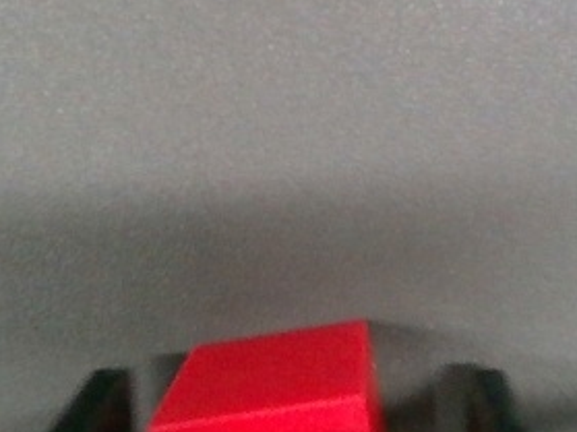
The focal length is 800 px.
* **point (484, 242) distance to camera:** 15.1 cm
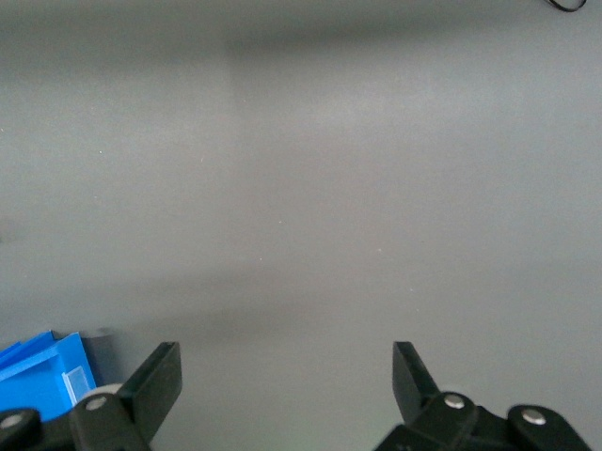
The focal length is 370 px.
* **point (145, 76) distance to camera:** 52.8 cm
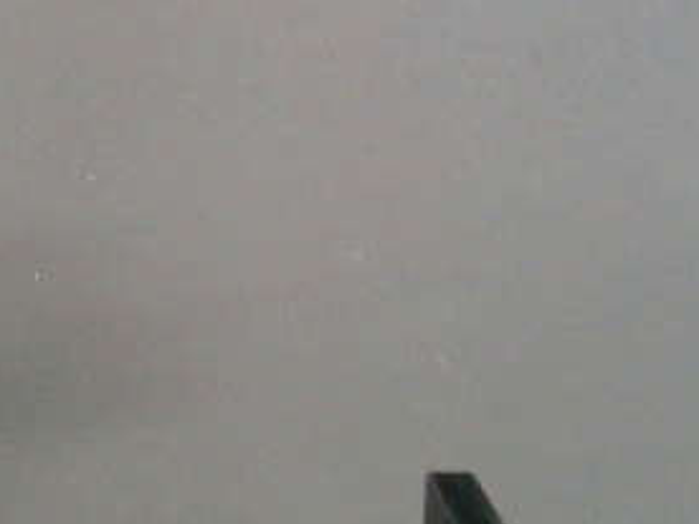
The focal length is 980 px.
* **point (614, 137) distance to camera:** 60.2 cm
